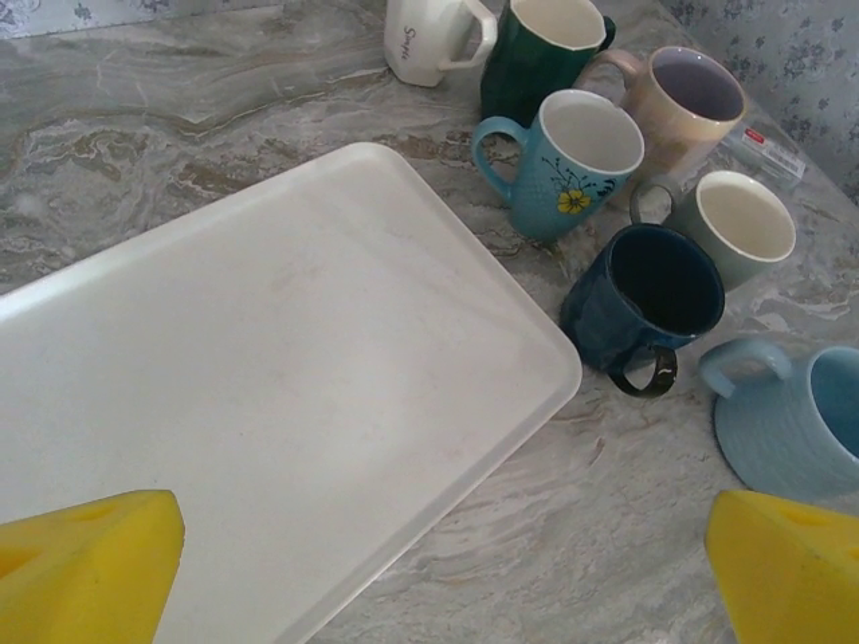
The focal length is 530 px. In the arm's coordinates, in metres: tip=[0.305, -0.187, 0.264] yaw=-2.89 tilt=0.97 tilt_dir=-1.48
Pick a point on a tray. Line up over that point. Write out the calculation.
Tray: at (270, 391)
Going straight down, the gripper lands at: (346, 585)
Gap right in the picture ≈ -0.060 m
Gap up in the picture ≈ 0.112 m
Picture right, in the arm's axes = (cos(yaw), sin(yaw)) = (cos(-2.89), sin(-2.89)) = (-0.969, -0.249)
Picture up, in the arm's axes = (-sin(yaw), cos(yaw)) = (0.249, -0.969)
Move = gap right × picture right + gap up × picture up = -0.060 × (-0.969, -0.249) + 0.112 × (0.249, -0.969) = (0.086, -0.094) m
Goal = tip + move = (0.305, -0.187) + (0.086, -0.094) = (0.391, -0.281) m
Distance to move = √(0.086² + (-0.094)²) = 0.127 m
Lined up before the move (within 0.02 m)? 0.127 ≥ 0.02, so no
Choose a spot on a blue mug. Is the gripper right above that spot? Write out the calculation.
Blue mug: at (799, 423)
Going straight down, the gripper lands at: (346, 585)
Gap right in the picture ≈ 0.283 m
Gap up in the picture ≈ 0.098 m
Picture right, in the arm's axes = (cos(yaw), sin(yaw)) = (cos(-2.89), sin(-2.89)) = (-0.969, -0.249)
Picture up, in the arm's axes = (-sin(yaw), cos(yaw)) = (0.249, -0.969)
Move = gap right × picture right + gap up × picture up = 0.283 × (-0.969, -0.249) + 0.098 × (0.249, -0.969) = (-0.250, -0.165) m
Goal = tip + move = (0.305, -0.187) + (-0.250, -0.165) = (0.055, -0.352) m
Distance to move = √((-0.250)² + (-0.165)²) = 0.300 m
Lined up (within 0.02 m)? 0.300 ≥ 0.02, so no
